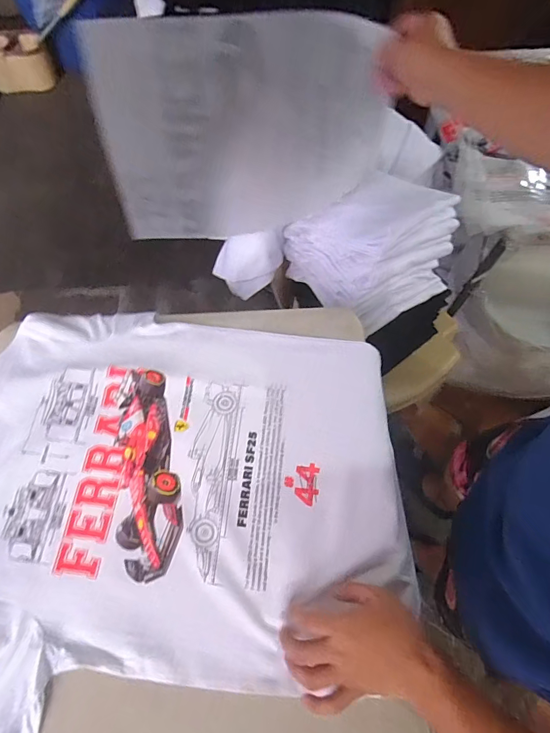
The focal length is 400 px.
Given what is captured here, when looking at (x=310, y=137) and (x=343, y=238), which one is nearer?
(x=310, y=137)

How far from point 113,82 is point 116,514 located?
1.901 feet

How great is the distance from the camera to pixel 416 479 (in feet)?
4.182

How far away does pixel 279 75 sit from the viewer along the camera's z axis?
1.774 ft

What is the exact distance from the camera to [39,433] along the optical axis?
1.873ft

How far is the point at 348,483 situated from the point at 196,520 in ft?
0.694

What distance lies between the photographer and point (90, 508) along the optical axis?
0.534 metres

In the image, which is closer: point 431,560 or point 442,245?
point 442,245

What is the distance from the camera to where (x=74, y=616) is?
1.579 feet

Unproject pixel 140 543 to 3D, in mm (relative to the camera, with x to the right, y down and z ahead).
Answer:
(-175, 230, 519)

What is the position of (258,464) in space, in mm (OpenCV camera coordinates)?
(-23, 138, 565)

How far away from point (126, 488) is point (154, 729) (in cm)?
26.6

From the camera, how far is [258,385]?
0.609 m

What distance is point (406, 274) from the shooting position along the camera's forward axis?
30.57 inches

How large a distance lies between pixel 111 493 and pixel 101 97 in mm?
543

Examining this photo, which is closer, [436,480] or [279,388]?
[279,388]

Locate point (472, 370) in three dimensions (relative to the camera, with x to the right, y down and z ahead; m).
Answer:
(0.658, 0.013, 1.348)

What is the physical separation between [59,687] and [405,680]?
390mm

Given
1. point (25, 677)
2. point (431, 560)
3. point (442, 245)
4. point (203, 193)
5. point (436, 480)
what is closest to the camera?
point (25, 677)

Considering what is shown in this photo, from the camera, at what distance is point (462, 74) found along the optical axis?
44.2 cm

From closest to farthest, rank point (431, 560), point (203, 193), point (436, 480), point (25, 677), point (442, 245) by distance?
point (25, 677)
point (203, 193)
point (442, 245)
point (431, 560)
point (436, 480)

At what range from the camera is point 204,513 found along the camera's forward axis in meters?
0.534

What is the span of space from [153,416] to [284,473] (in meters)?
0.210
